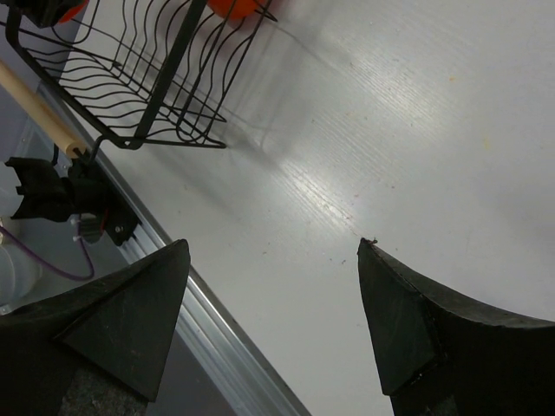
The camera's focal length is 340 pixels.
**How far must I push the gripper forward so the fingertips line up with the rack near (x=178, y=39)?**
About 227 mm.

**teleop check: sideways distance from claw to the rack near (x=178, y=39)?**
92 mm left.

